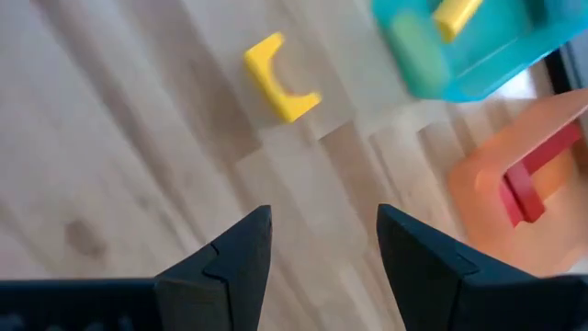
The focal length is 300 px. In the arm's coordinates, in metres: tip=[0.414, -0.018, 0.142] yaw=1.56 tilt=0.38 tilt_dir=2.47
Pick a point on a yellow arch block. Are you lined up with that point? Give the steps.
Yellow arch block: pixel (290, 105)
Where the gripper would land: (270, 177)
Error right in the picture: about 0.010 m
Error up in the picture: about 0.057 m
Picture right, in the arm's axes = (cos(yaw), sin(yaw)) = (cos(1.56), sin(1.56)) = (0.011, 1.000)
Picture up, in the arm's axes = (-sin(yaw), cos(yaw)) = (-1.000, 0.011)
Move = error right * picture right + error up * picture up = 0.010 * (0.011, 1.000) + 0.057 * (-1.000, 0.011) = (-0.057, 0.011) m
Target = tip + move = (0.414, -0.018) + (-0.057, 0.011) = (0.357, -0.007) m
Distance to move = sqrt((-0.057)^2 + 0.011^2) = 0.058 m
Lined up (within 0.02 m)? 0.058 >= 0.02, so no
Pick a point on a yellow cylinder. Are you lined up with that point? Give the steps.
Yellow cylinder: pixel (454, 18)
Where the gripper would land: (270, 177)
Error right in the picture: about 0.156 m
Error up in the picture: about 0.138 m
Picture right, in the arm's axes = (cos(yaw), sin(yaw)) = (cos(1.56), sin(1.56)) = (0.011, 1.000)
Picture up, in the arm's axes = (-sin(yaw), cos(yaw)) = (-1.000, 0.011)
Move = error right * picture right + error up * picture up = 0.156 * (0.011, 1.000) + 0.138 * (-1.000, 0.011) = (-0.136, 0.158) m
Target = tip + move = (0.414, -0.018) + (-0.136, 0.158) = (0.278, 0.140) m
Distance to move = sqrt((-0.136)^2 + 0.158^2) = 0.208 m
Lined up (within 0.02 m)? 0.208 >= 0.02, so no
